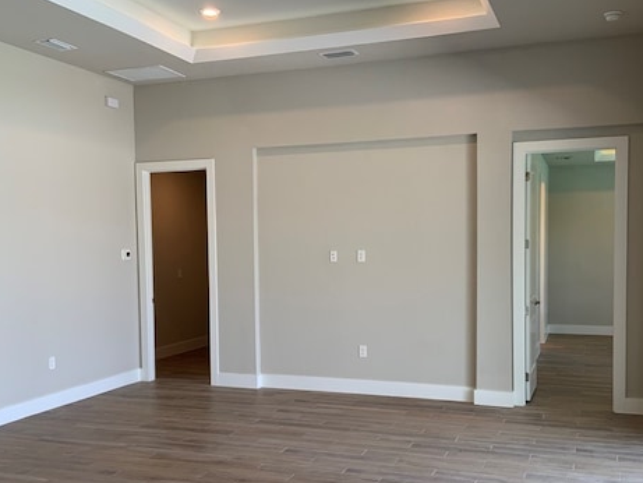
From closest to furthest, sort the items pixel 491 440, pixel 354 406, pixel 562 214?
pixel 491 440 < pixel 354 406 < pixel 562 214

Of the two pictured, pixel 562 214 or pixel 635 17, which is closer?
pixel 635 17

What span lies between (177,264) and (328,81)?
12.1ft

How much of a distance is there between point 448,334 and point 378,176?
1.59 meters

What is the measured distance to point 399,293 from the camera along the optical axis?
6.43 metres

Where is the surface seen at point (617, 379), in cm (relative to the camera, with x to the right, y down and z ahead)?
(246, 115, 574)

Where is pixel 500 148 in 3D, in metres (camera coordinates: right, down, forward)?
(1.53, -0.79, 6.01)

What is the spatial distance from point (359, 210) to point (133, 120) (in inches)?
102

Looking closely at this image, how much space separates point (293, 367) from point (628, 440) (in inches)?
123

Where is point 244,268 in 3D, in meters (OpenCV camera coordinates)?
(-0.77, 0.27, 6.88)

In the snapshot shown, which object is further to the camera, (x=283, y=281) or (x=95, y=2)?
(x=283, y=281)

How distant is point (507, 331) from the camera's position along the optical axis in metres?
6.00

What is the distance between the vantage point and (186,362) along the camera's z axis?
8.41 m

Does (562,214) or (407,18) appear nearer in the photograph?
(407,18)

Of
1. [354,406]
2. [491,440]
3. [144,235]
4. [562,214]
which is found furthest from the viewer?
[562,214]

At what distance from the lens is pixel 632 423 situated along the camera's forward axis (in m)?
5.38

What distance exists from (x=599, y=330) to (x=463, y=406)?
5619 mm

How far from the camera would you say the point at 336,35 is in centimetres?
581

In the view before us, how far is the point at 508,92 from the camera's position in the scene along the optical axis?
5970 mm

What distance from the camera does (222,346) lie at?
6983 millimetres

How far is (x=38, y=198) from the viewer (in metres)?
5.94

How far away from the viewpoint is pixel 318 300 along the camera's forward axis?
6.71 meters

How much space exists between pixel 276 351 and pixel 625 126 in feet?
12.3
